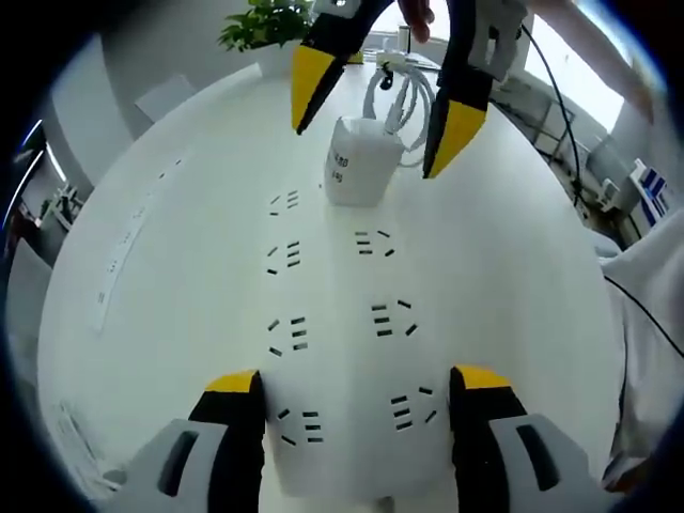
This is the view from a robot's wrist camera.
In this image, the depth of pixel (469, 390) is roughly 2.8 inches.
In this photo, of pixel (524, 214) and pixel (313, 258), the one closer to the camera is pixel (313, 258).
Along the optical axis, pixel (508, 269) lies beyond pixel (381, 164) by 1.3 inches.
